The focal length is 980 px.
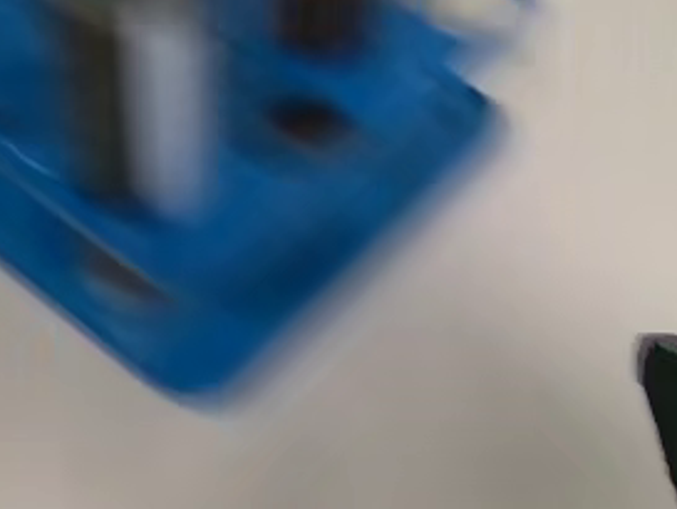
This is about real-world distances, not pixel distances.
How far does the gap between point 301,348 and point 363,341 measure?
1.5cm

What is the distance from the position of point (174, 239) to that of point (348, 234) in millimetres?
60

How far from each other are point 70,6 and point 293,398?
0.100 m

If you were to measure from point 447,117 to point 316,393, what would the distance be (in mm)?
94

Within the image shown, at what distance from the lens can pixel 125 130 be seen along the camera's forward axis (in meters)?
0.184

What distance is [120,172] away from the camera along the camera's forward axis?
19.2 cm

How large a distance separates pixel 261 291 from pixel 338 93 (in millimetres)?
50

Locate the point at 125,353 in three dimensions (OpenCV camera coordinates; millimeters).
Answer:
(-49, 23, 221)

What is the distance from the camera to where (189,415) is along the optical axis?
8.49 inches

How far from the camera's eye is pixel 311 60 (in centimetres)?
23.6

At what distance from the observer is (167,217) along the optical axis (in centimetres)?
20.2

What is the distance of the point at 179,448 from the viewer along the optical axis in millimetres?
210

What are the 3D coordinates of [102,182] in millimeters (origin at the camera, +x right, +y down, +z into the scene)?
(-48, -15, 196)

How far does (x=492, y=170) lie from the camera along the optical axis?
270 mm

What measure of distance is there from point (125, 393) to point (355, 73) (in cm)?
9.3

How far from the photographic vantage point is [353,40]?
0.772ft

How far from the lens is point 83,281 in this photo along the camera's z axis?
0.754 feet

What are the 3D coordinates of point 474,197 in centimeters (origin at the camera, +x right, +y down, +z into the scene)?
(3.5, -1.5, 26.3)
